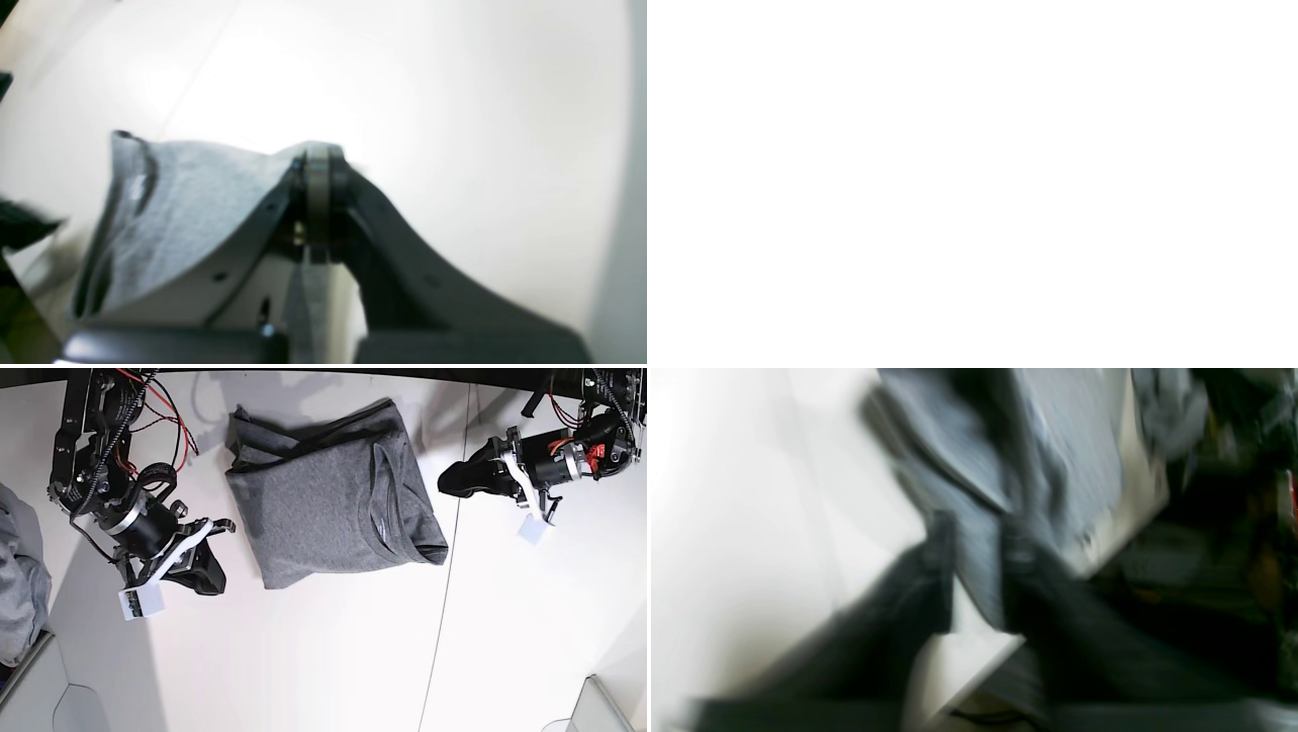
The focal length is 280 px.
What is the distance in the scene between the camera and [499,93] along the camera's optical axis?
21.9 centimetres

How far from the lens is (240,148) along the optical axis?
0.284 meters

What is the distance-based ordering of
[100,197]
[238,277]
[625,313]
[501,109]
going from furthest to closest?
1. [100,197]
2. [501,109]
3. [625,313]
4. [238,277]

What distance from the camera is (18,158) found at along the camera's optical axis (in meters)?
0.435

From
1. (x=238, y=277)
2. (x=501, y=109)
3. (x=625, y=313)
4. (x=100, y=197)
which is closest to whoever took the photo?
(x=238, y=277)

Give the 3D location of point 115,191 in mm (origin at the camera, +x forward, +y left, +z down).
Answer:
(321, 242, 10)

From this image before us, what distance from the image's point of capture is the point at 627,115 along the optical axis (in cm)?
18.5

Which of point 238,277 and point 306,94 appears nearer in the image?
point 238,277

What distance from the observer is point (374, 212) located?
3.17 inches

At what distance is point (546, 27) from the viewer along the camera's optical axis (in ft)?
0.734

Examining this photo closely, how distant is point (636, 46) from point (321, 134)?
24.5cm

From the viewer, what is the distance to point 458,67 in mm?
238

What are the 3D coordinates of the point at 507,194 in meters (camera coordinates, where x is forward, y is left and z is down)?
(0.193, -0.129, 0.009)

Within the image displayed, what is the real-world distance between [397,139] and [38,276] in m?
0.439

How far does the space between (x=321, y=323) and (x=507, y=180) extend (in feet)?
0.545

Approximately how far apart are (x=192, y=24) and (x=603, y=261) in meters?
0.508

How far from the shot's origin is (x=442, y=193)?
208 mm

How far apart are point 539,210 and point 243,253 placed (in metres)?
0.202

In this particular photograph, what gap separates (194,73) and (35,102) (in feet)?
1.205

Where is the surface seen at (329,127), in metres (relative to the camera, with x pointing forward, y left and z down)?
(0.261, -0.005, -0.053)

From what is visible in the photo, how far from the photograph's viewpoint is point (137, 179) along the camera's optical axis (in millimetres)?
308

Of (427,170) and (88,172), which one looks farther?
(88,172)

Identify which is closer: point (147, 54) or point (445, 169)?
point (445, 169)
